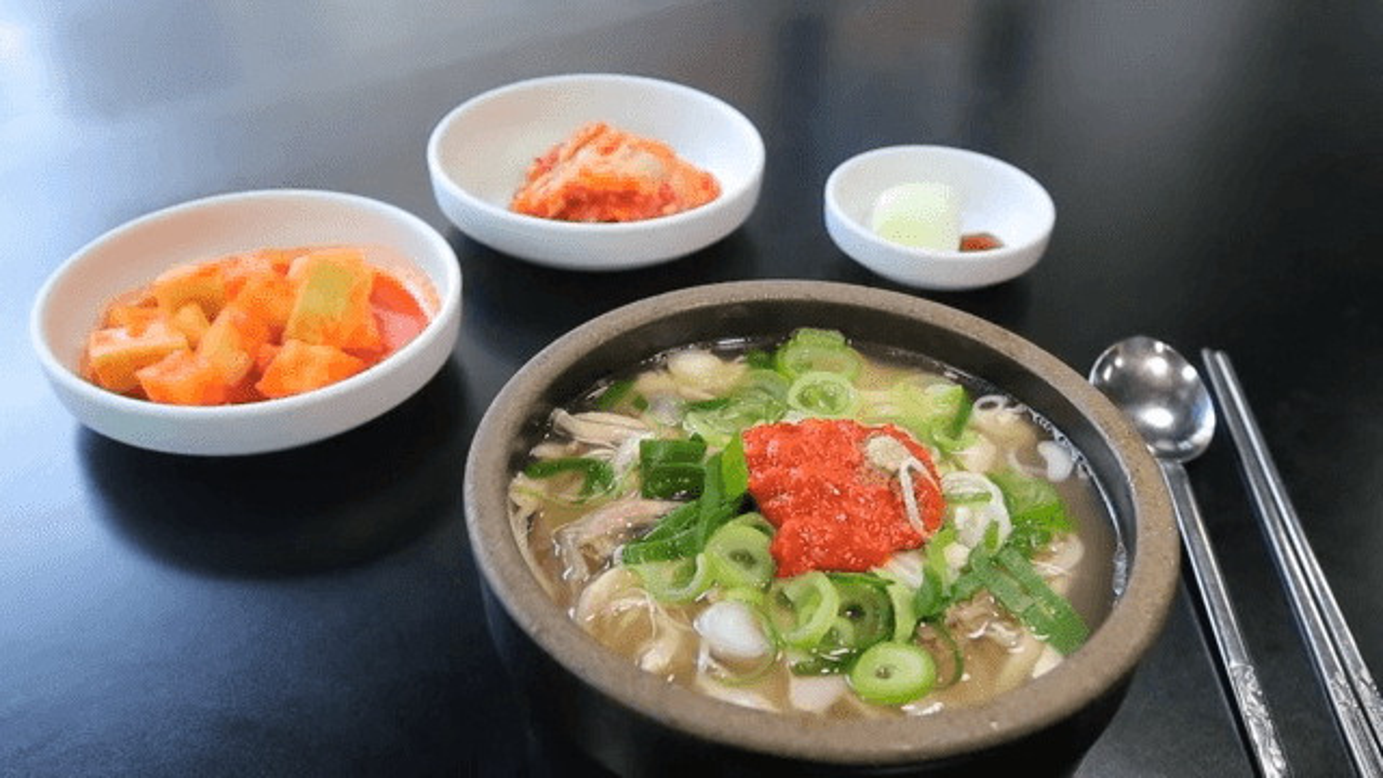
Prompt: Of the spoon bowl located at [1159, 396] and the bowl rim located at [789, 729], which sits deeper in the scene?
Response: The spoon bowl

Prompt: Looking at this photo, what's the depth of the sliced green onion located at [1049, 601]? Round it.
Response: 38 centimeters

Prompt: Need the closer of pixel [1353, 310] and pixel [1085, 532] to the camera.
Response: Pixel [1085, 532]

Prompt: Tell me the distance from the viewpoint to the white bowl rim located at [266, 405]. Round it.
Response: 45 centimeters

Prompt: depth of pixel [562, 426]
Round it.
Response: 42 centimeters

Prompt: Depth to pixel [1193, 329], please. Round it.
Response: 56 centimeters

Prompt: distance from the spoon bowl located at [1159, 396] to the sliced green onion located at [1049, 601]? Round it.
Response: 14 centimeters

